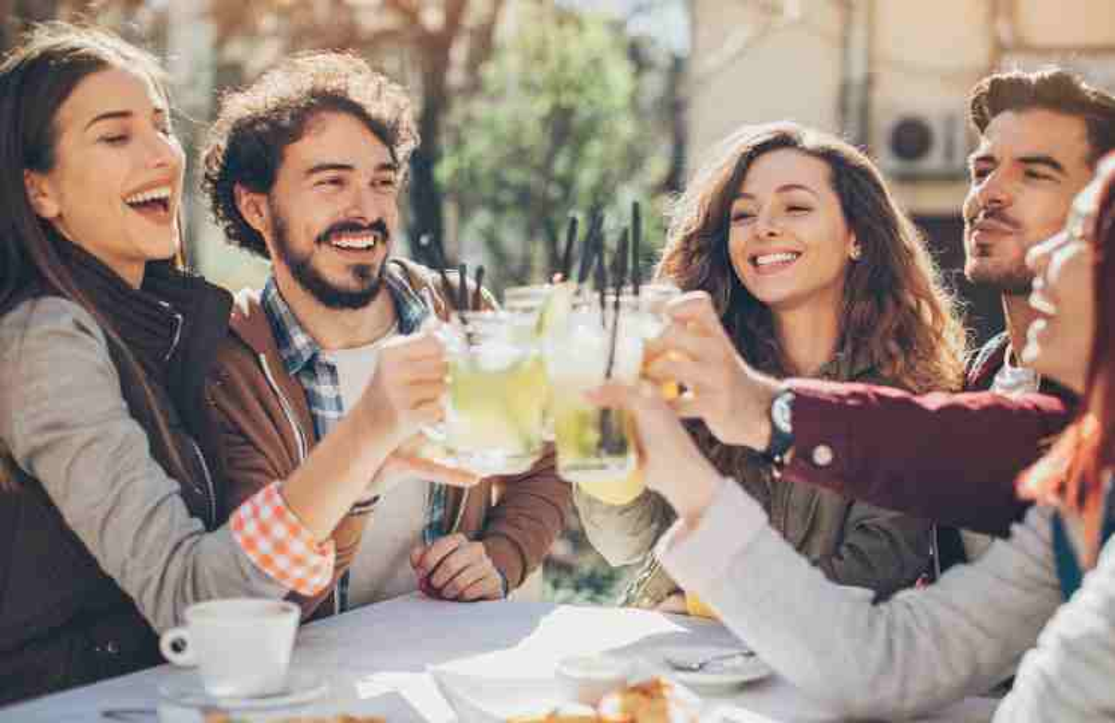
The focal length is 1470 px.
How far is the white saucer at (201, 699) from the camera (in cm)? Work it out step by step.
Edges: (159, 693), (327, 690)
True size ≈ 21.8 cm
Size in the image = √((327 − 159)² + (693 − 690)²) = 168 px
Distance = focal length × true size ÷ size in the image = 1470 × 21.8 ÷ 168 = 190.8 cm
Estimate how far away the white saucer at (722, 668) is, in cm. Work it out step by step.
Edges: (662, 668), (769, 668)
True size ≈ 15.1 cm
Size in the image = 769 − 662 = 107 px
Distance = focal length × true size ÷ size in the image = 1470 × 15.1 ÷ 107 = 207.4 cm
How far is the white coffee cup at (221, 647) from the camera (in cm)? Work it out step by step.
Edges: (159, 646), (294, 646)
True size ≈ 17.1 cm
Size in the image = 294 − 159 = 135 px
Distance = focal length × true size ÷ size in the image = 1470 × 17.1 ÷ 135 = 186.2 cm
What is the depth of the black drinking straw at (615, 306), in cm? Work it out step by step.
Edges: (620, 233), (612, 375)
True size ≈ 17.9 cm
Size in the image = √((620 − 612)² + (375 − 233)²) = 142 px
Distance = focal length × true size ÷ size in the image = 1470 × 17.9 ÷ 142 = 185.3 cm
